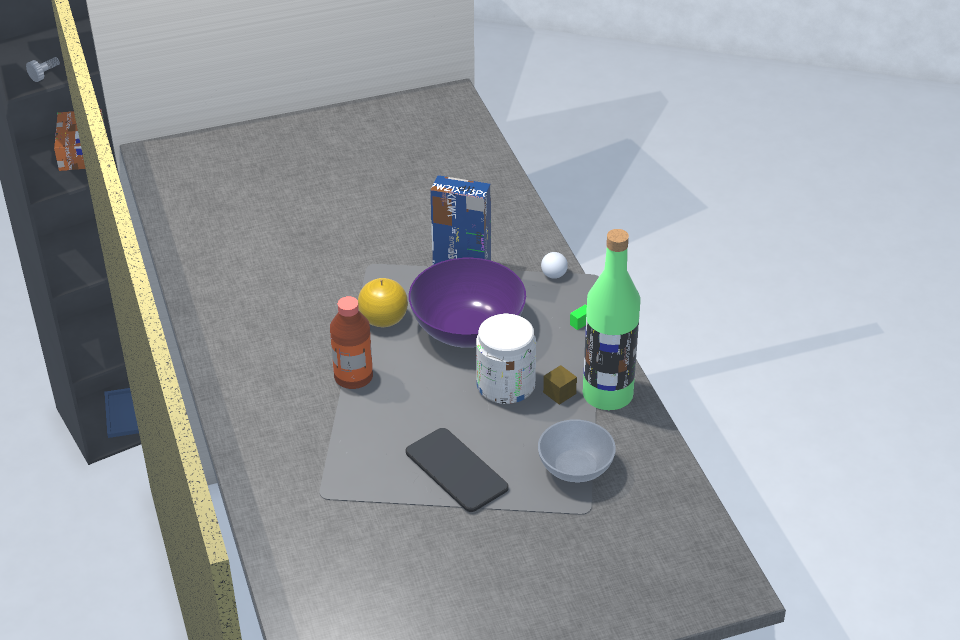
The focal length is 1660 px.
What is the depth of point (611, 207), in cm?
431.8
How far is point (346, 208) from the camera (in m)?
2.831
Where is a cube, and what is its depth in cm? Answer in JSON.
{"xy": [560, 384], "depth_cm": 245.2}
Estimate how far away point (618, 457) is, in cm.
239.1
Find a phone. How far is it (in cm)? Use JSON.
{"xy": [457, 469], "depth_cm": 236.2}
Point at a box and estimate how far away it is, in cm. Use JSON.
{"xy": [460, 219], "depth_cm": 258.7}
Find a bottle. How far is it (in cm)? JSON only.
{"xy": [611, 330], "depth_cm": 235.5}
